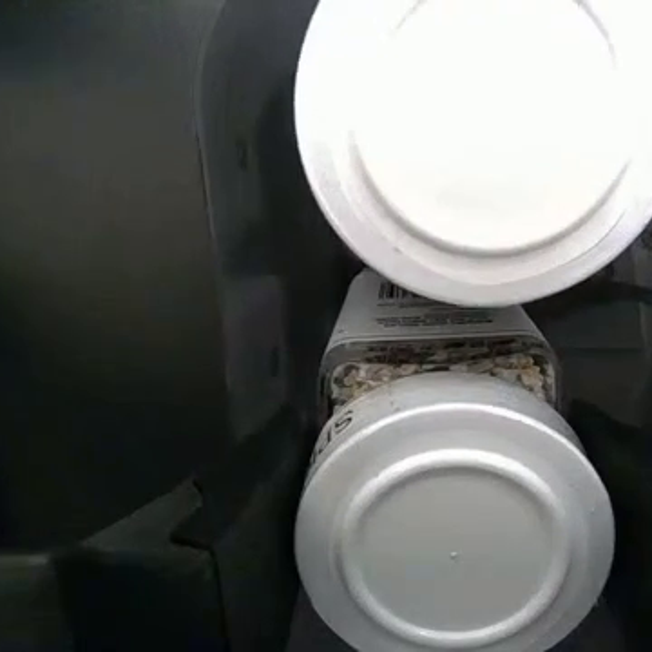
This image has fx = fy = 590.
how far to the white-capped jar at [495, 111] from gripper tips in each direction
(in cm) right: 0.3, up: 5.6, back: 2.5
